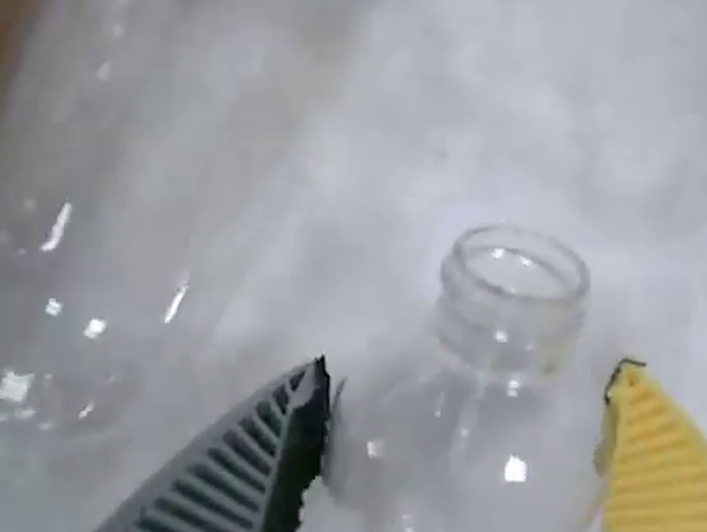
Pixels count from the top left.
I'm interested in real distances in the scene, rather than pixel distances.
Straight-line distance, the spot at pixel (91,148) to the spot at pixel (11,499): 79 mm.
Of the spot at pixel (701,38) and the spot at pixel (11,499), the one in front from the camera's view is the spot at pixel (701,38).
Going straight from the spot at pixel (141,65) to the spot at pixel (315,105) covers 30 mm.
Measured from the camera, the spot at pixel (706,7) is 114 mm away.
